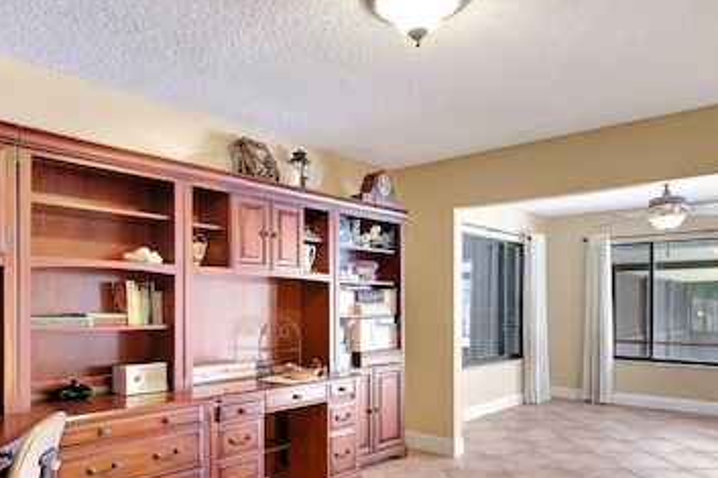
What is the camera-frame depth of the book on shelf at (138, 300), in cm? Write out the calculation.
Opposite edges: (113, 302), (163, 302)
Physical size parallel to the image plane ≈ 29.2 cm
Size in pixels = 163 - 113 = 50 px
Focal length ≈ 540 px
Distance = focal length × physical size / size in pixels = 540 × 29.2 / 50 = 315.4 cm
